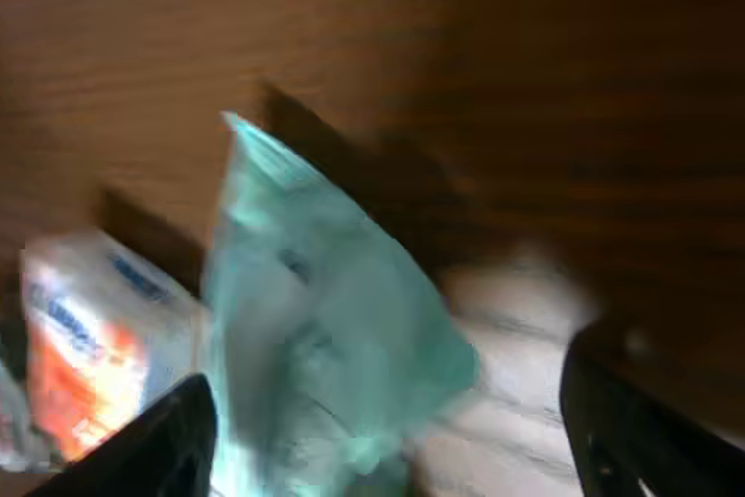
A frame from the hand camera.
sideways move to the teal packet near (320, 320): Left: 0.9 cm
Hand cam up/down from the gripper axis for the teal packet near (320, 320): Up
